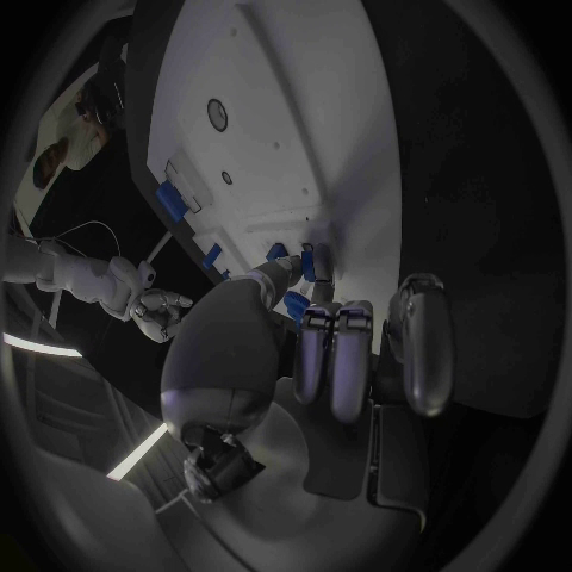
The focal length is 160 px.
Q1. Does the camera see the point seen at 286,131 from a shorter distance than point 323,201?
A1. Yes.

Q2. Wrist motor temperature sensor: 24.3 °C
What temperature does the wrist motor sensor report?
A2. 24.3 °C

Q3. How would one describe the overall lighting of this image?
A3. Dim, with dark surroundings.

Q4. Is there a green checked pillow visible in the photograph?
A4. No, there is no green checked pillow in view.

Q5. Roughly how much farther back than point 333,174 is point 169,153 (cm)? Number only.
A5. 7.0

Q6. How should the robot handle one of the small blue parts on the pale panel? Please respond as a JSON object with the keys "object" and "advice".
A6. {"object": "small blue part", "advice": "Grasp it gently with the fingertips and avoid knocking the neighbouring parts or the pale panel."}

